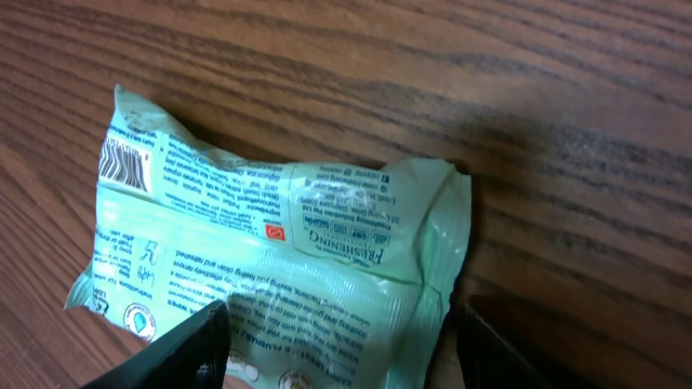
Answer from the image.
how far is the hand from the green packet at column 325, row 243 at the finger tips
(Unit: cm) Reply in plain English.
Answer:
The green packet sits 2.3 cm from the gripper's fingertips.
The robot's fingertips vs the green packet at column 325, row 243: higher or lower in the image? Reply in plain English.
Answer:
The robot's fingertips are lower in the image.
